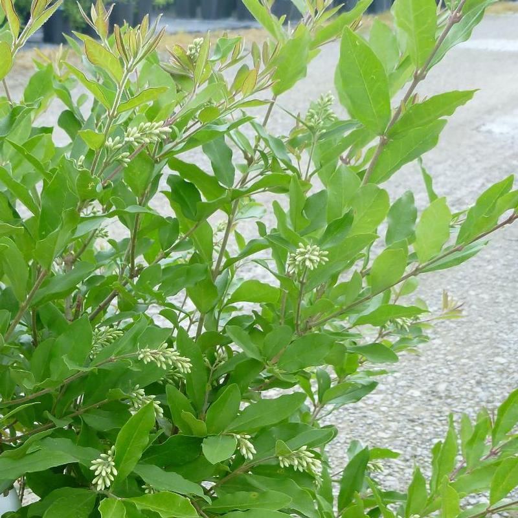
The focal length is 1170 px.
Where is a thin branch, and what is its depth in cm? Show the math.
Location: (25, 305)
Edge pixels: (4, 340), (46, 270)
Apparent size = √((46 - 4)² + (340 - 270)²) = 82 px
Physical size ≈ 4.2 cm
Depth = focal length × physical size / apparent size = 1170 × 4.2 / 82 = 59.9 cm
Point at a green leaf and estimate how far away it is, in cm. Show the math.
Location: (363, 83)
Edge pixels: (346, 27), (379, 133)
Apparent size = √((379 - 346)² + (133 - 27)²) = 111 px
Physical size ≈ 6.1 cm
Depth = focal length × physical size / apparent size = 1170 × 6.1 / 111 = 64.3 cm
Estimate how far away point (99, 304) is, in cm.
70.4
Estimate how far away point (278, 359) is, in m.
0.655
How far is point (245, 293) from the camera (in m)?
0.702
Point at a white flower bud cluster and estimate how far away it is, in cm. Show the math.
Location: (165, 358)
Edge pixels: (138, 351), (191, 365)
Apparent size = √((191 - 138)² + (365 - 351)²) = 55 px
Physical size ≈ 2.8 cm
Depth = focal length × physical size / apparent size = 1170 × 2.8 / 55 = 59.6 cm
